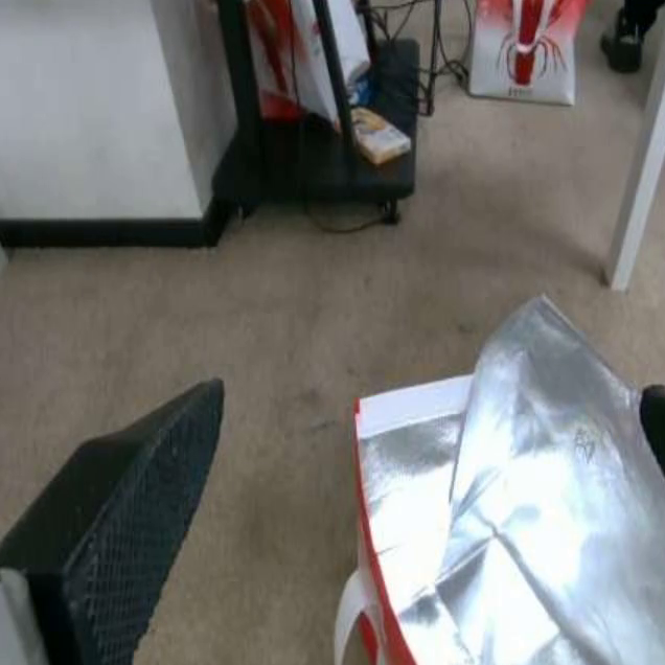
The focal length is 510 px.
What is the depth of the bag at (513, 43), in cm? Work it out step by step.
Physical size: about 25.6 cm
Edges: (473, 39), (573, 50)
Size in pixels = sqrt((573 - 473)^2 + (50 - 39)^2) = 101 px
Depth = focal length * physical size / size in pixels = 510 * 25.6 / 101 = 129.3 cm
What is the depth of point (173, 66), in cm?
85.7
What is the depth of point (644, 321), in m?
0.87
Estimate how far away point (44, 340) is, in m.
0.87
